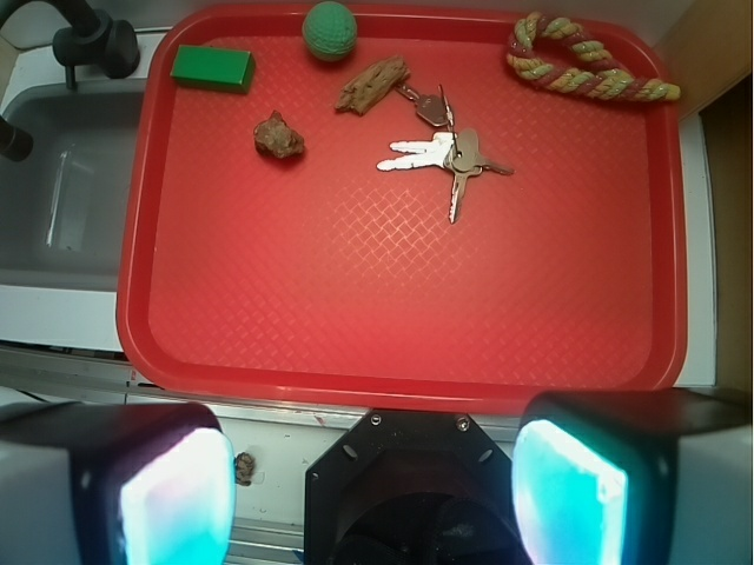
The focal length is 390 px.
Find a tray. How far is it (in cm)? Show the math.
Position in the image: (389, 306)
Endpoints: (132, 191), (682, 222)
Span in pixels = sqrt((682 - 132)**2 + (222 - 191)**2) = 551 px
Actual span ~ 41.0 cm
Depth = focal length * actual span / span in pixels = 390 * 41.0 / 551 = 29.0 cm
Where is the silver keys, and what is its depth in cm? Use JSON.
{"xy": [441, 154], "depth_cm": 28.9}
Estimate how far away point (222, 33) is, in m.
0.306
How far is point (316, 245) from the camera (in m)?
0.290
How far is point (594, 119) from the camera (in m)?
0.290
